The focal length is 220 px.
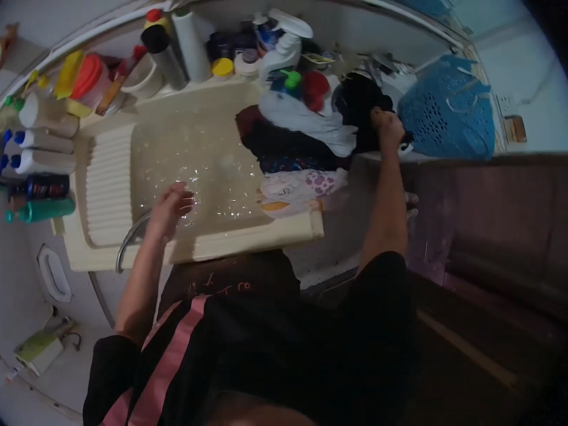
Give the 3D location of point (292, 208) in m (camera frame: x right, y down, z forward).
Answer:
(0.021, -0.012, 0.539)

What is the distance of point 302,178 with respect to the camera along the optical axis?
48.4cm

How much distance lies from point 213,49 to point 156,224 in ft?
1.427

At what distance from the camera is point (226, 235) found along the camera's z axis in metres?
0.545

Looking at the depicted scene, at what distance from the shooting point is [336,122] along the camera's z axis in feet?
1.558

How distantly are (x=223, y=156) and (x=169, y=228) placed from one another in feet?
0.999

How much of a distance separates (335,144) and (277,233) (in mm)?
264

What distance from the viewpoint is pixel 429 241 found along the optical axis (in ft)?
5.184

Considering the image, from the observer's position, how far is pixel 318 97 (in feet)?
1.773

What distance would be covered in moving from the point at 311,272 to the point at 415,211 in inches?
36.57

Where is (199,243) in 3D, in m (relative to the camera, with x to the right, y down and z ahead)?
(-0.218, 0.081, 0.531)

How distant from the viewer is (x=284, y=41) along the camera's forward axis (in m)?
0.331

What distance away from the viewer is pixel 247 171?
0.625 metres

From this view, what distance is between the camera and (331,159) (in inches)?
20.98

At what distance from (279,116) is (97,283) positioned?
157.5 centimetres

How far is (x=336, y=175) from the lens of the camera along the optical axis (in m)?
0.501

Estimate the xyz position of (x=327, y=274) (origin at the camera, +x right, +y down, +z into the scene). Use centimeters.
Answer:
(30.3, 42.1, 144.4)

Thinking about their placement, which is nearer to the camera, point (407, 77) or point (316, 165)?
point (316, 165)

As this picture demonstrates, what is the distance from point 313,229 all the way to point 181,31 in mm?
564
